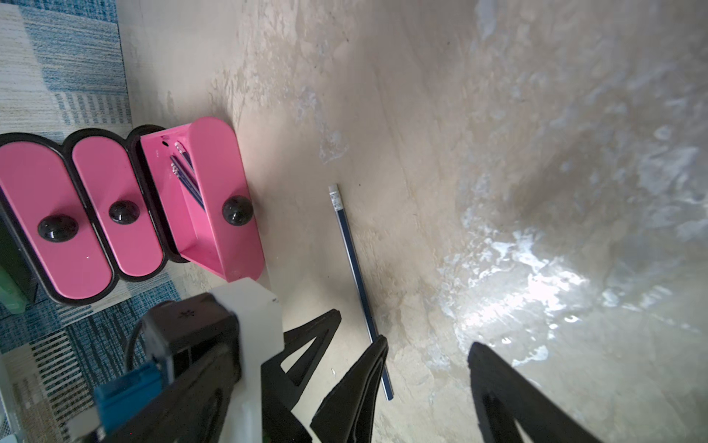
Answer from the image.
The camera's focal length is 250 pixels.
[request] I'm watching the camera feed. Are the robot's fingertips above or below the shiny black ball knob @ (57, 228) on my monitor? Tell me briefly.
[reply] The robot's fingertips appear below the shiny black ball knob @ (57, 228) in the frame.
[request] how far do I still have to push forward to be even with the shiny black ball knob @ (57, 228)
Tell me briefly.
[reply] 0.178 m from the fingertips.
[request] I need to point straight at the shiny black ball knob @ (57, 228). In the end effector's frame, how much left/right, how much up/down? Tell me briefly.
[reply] The gripper should go 0.329 m left and 0.044 m down.
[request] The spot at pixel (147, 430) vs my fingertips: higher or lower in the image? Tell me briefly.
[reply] The spot at pixel (147, 430) is lower in the image.
